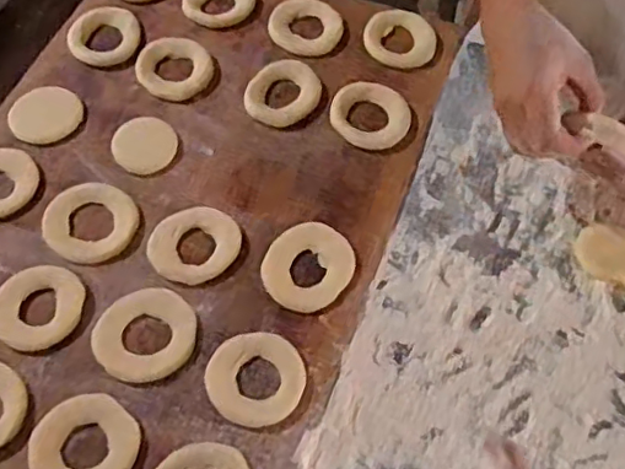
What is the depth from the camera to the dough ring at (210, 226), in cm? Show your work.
Edge pixels: (146, 245), (242, 245)
Physical size across the line of sight: about 8.9 cm
Size in the image = 242 - 146 = 96 px
Focal length: about 680 px
Depth = focal length * physical size / size in the image = 680 * 8.9 / 96 = 63.0 cm
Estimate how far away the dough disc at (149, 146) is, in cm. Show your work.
Edge pixels: (110, 146), (178, 146)
Physical size across the line of sight: about 6.9 cm
Size in the image = 178 - 110 = 68 px
Depth = focal length * physical size / size in the image = 680 * 6.9 / 68 = 69.0 cm
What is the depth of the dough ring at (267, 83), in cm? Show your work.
Edge pixels: (243, 94), (322, 94)
Physical size across the line of sight: about 8.4 cm
Size in the image = 322 - 243 = 79 px
Depth = focal length * physical size / size in the image = 680 * 8.4 / 79 = 72.3 cm
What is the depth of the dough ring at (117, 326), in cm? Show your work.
Edge pixels: (90, 335), (196, 335)
Physical size across the line of sight: about 9.0 cm
Size in the image = 196 - 90 = 106 px
Depth = focal length * physical size / size in the image = 680 * 9.0 / 106 = 57.7 cm
